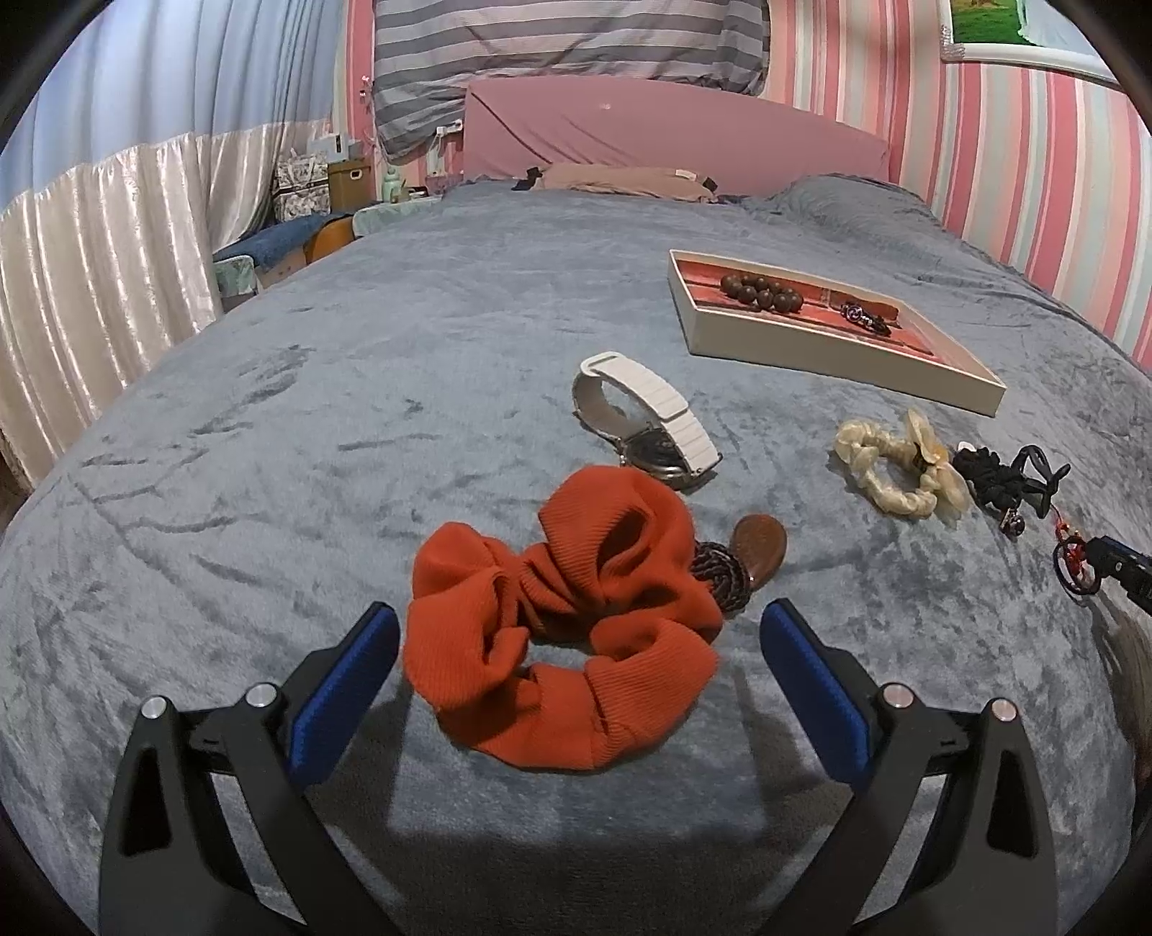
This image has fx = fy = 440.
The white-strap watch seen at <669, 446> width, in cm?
4.3 cm.

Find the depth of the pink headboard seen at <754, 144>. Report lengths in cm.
143.2 cm.

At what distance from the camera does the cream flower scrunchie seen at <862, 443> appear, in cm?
20.7 cm.

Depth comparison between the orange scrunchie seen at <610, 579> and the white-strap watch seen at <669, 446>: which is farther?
The white-strap watch.

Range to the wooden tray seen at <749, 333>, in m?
0.291 m.

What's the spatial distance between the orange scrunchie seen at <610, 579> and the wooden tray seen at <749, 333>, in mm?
245 mm.

